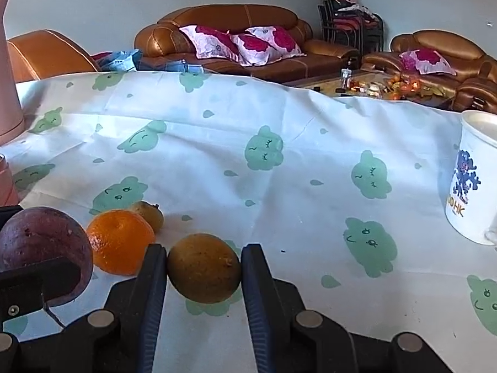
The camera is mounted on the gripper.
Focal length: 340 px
(1) need width of the brownish-yellow round fruit at (201, 263)
Solution: Approx. 1.0 in
(2) depth of the cloth at (247, 161)
Solution: Approx. 14.0 in
(3) Find the distance between the orange at (121, 235) and the camera.
Solution: Approx. 8.3 in
(4) How far into the scene is the brownish-yellow round fruit at (201, 263), counting from the camera?
Solution: Approx. 4.4 in
